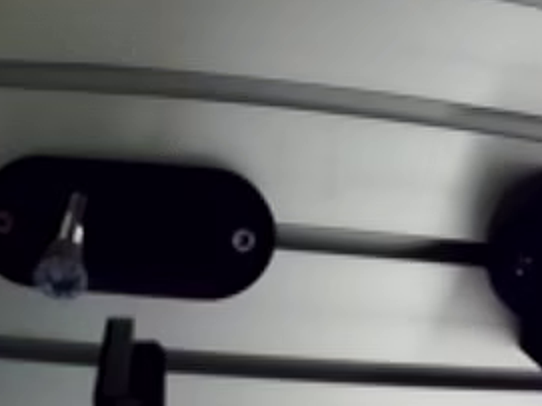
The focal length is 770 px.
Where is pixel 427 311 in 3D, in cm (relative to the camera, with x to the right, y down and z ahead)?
(6.0, 4.0, 28.6)

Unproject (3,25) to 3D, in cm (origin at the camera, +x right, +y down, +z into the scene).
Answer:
(-9.0, -6.3, 24.8)

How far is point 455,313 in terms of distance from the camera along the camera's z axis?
0.288m

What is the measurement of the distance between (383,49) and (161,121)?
0.082m

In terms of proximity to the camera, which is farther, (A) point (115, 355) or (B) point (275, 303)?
(B) point (275, 303)

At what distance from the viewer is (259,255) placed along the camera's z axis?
26.2 centimetres

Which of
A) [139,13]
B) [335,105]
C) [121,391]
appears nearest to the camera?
[121,391]

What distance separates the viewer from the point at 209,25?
0.257 metres

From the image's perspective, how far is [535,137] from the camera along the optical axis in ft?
0.937

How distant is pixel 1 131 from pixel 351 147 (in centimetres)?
12.3

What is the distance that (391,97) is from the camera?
277 millimetres

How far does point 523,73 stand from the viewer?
0.898ft

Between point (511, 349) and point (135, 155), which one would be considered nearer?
point (135, 155)

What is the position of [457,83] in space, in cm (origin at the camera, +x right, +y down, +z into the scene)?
(6.8, -4.4, 27.1)

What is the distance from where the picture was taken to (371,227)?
10.91 inches

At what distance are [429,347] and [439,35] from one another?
117 millimetres

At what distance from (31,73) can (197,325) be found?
108 millimetres

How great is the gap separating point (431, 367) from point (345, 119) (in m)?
0.105

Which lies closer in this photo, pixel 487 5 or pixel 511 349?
pixel 487 5

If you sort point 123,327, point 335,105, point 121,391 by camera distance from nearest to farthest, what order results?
point 121,391
point 123,327
point 335,105

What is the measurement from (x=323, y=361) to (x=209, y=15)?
0.445 ft

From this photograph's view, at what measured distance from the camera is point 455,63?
27.0 cm

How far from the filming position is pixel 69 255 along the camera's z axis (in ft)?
0.697
